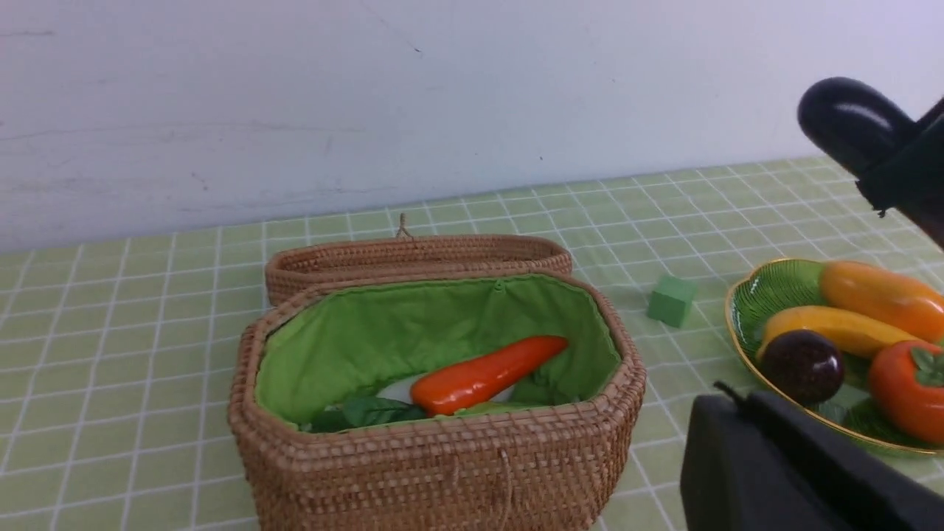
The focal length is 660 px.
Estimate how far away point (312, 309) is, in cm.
48.7
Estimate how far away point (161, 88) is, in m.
0.678
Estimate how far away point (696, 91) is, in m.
0.874
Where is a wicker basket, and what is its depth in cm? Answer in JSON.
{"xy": [516, 470], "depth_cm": 40.3}
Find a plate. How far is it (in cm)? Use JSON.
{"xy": [778, 288], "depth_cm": 66.9}
